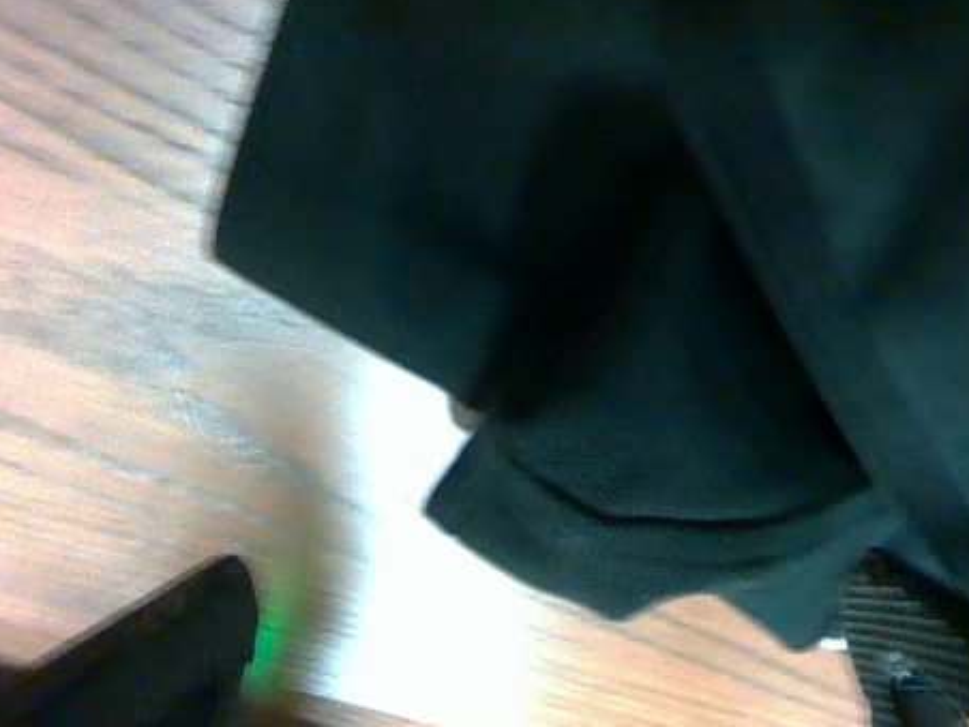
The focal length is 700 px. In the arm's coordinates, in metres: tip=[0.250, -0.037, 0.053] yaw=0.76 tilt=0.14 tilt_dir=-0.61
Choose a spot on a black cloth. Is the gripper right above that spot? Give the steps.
Black cloth: at (772, 215)
Where the gripper would land: (540, 387)
Gap right in the image ≈ 0.040 m
Gap up in the image ≈ 0.032 m
Image right, in the arm's axes = (cos(yaw), sin(yaw)) = (cos(0.76), sin(0.76)) = (0.725, 0.689)
Image up, in the arm's axes = (-sin(yaw), cos(yaw)) = (-0.689, 0.725)
Move = gap right × image right + gap up × image up = 0.040 × (0.725, 0.689) + 0.032 × (-0.689, 0.725) = (0.007, 0.051) m
New position = tip + move = (0.250, -0.037) + (0.007, 0.051) = (0.257, 0.014) m
Length of the move = √(0.007² + 0.051²) = 0.051 m
Lined up (within 0.02 m)? 0.051 ≥ 0.02, so no
